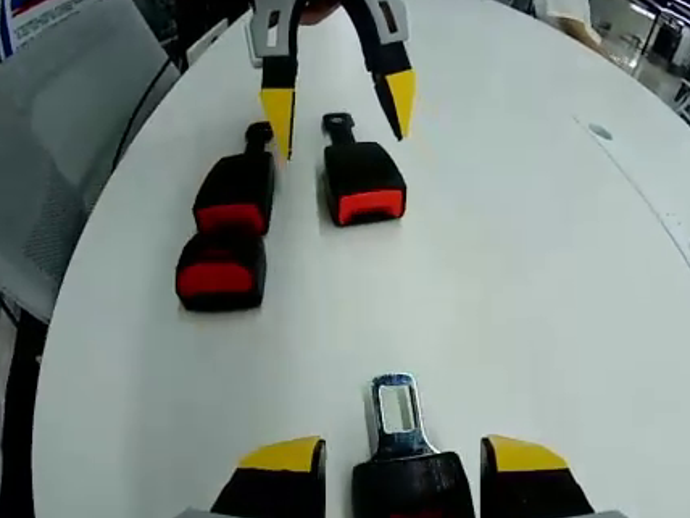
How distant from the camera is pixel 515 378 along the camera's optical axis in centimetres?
16.6

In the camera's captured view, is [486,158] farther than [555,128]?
No

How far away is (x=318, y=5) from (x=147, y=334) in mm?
256

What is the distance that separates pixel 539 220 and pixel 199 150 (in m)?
0.32

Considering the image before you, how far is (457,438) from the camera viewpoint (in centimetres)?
14.6

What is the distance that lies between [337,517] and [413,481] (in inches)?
1.72

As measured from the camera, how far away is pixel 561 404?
0.502ft

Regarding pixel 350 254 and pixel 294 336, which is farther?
pixel 350 254

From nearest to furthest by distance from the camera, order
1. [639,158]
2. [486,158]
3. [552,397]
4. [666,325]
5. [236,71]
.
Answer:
1. [552,397]
2. [666,325]
3. [486,158]
4. [639,158]
5. [236,71]

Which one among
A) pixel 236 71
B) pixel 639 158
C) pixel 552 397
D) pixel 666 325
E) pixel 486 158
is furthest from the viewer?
pixel 236 71

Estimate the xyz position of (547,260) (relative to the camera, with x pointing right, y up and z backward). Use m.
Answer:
(0.149, 0.002, -0.221)

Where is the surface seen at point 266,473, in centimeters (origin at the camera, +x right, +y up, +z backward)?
(-2.3, -5.6, -7.6)

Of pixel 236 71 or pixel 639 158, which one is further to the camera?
pixel 236 71

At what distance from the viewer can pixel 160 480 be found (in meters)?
0.13

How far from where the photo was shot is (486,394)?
0.16m

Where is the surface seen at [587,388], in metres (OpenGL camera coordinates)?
(0.146, -0.076, -0.158)

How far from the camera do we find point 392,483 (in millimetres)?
114

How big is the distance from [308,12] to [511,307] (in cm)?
25.9

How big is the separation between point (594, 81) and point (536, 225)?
0.60 m

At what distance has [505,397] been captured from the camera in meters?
0.16

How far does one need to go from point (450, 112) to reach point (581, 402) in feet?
1.07

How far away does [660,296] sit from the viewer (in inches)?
7.94

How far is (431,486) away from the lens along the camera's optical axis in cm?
11.2
